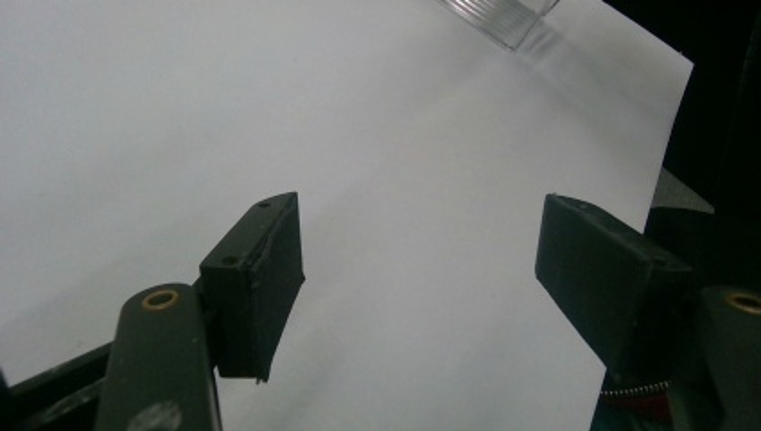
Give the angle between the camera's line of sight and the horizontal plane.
54 deg

